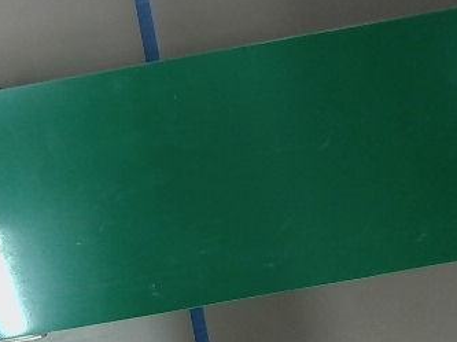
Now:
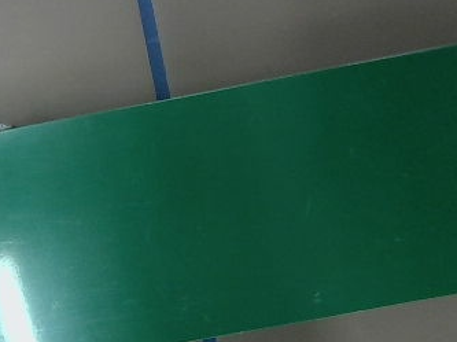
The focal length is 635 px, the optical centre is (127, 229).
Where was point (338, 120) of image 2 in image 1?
[331, 85]
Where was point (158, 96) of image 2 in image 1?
[147, 58]
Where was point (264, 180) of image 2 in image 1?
[255, 146]
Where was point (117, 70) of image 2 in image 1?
[105, 32]
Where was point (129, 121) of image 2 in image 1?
[118, 84]
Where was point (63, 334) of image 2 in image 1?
[49, 302]
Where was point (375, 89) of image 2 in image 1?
[370, 54]
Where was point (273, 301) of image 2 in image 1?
[262, 269]
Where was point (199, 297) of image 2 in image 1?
[187, 265]
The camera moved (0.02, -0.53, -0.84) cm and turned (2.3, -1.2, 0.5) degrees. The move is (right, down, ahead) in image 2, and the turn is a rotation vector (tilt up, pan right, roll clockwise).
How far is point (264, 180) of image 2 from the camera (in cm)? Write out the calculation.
Same point in image 1: (255, 146)
Lens distortion: small
Without the rotation = (255, 146) rotated by (-2.3, 1.2, -0.5) degrees = (268, 170)
Parallax in y = 170 − 180 = -10 px
Pixels from centre = 170 − 229 = -59 px
Depth = (focal length × move down − pixels from centre × move ahead) ÷ parallax = (635 × (-0.53) − (-59) × (-0.84)) ÷ (-10) = (-336.55 − 49.56) ÷ (-10) = -386.11 ÷ (-10) = 38.6 cm
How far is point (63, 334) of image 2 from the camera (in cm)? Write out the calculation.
Same point in image 1: (49, 302)
Lens distortion: small
Without the rotation = (49, 302) rotated by (-2.3, 1.2, -0.5) degrees = (63, 328)
Parallax in y = 328 − 334 = -6 px, too small to triangulate
Depth by eye ≈ 39.9 cm
